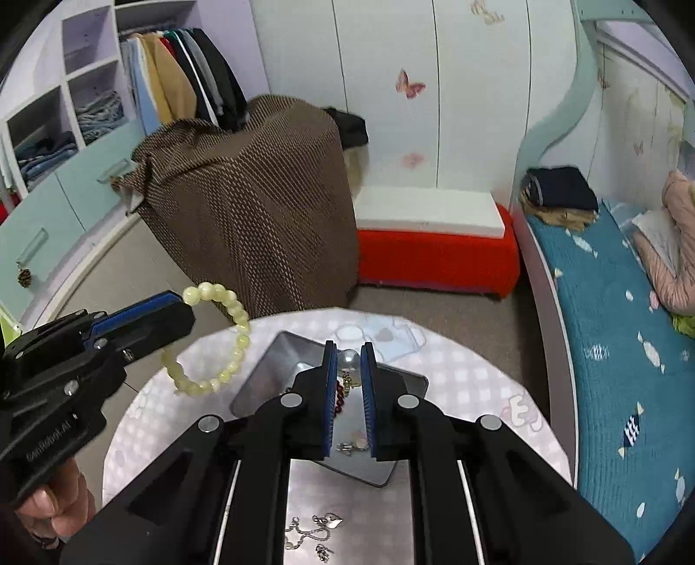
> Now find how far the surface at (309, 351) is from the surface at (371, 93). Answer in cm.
approximately 110.1 centimetres
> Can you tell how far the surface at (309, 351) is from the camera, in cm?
approximately 25.1 centimetres
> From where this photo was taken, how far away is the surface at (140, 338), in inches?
approximately 3.3 inches
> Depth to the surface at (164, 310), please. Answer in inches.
approximately 3.9 inches
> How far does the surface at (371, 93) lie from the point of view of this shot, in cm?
approximately 92.2 centimetres
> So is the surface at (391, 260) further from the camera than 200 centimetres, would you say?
no
